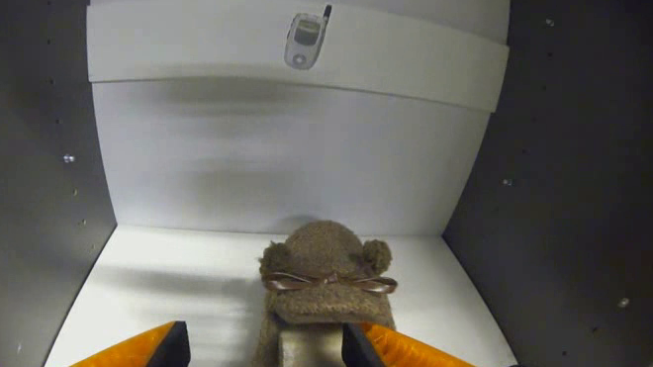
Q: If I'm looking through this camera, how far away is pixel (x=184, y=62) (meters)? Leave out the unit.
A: 0.198
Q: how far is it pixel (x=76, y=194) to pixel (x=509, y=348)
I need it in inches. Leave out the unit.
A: 14.2
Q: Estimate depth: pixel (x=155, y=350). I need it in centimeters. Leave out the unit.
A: 9.6
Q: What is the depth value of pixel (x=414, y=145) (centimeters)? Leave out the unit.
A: 26.3
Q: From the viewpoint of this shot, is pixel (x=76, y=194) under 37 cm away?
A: yes
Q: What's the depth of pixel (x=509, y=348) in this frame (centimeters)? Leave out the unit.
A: 19.3
